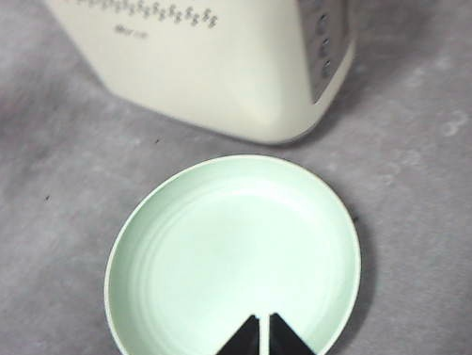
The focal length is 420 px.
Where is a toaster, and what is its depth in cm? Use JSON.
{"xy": [247, 70], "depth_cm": 30.3}
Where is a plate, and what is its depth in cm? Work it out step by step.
Pixel: (243, 235)
Edge pixels: (106, 273), (359, 275)
Apparent span = √((359 - 106)² + (275 - 273)²) = 253 px
Real span ≈ 19.7 cm
Depth = focal length · real span / apparent span = 420 · 19.7 / 253 = 32.7 cm
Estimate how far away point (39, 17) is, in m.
0.569
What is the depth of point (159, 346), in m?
0.324
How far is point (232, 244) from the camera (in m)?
0.357
